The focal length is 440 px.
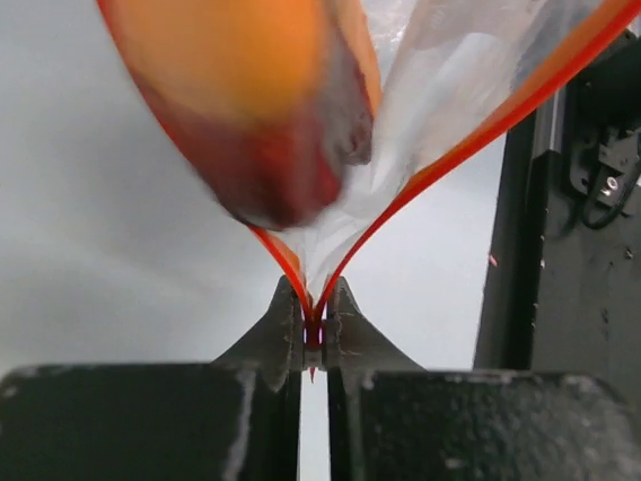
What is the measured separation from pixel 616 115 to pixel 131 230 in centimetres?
36.8

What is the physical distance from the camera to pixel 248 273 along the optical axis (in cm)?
24.5

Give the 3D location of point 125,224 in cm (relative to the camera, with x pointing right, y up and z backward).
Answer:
(-10.2, 0.9, -22.9)

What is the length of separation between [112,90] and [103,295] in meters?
0.115

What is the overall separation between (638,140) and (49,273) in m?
0.434

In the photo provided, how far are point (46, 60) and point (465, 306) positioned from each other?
0.289 meters

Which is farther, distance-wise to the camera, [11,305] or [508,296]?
[508,296]

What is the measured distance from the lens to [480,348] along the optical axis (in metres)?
0.288

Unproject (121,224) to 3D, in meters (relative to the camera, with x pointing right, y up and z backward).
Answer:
(-0.104, 0.009, -0.229)

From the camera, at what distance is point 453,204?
0.309m

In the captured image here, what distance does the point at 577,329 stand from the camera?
0.309 m

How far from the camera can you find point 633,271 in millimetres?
340

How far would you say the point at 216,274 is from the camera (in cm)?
23.9

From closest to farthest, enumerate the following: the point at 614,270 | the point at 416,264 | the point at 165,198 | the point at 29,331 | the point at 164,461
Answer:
the point at 164,461
the point at 29,331
the point at 165,198
the point at 416,264
the point at 614,270

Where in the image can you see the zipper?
[412,191]

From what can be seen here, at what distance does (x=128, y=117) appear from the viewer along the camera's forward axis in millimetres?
245

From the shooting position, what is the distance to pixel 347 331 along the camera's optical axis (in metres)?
0.097

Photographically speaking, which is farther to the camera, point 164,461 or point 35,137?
point 35,137
